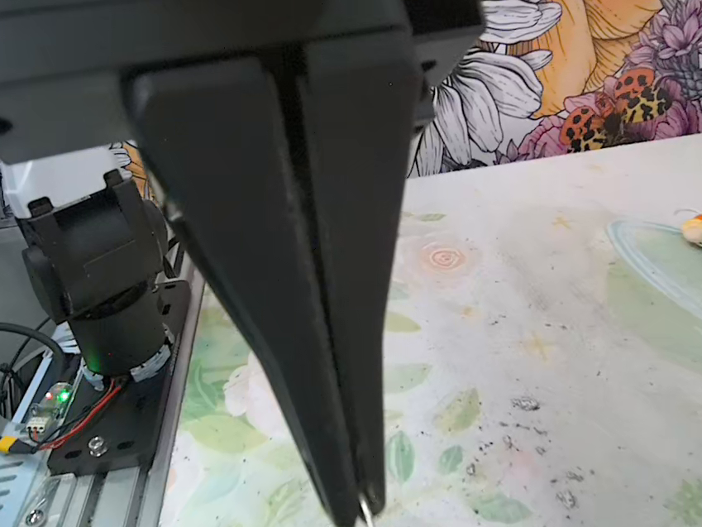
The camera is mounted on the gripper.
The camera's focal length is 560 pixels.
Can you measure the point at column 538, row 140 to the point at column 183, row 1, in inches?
28.8 inches
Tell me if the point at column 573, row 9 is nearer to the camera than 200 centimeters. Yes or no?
yes
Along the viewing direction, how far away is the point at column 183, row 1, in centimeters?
8.0 centimeters
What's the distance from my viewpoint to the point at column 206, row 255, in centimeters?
8.7 centimeters
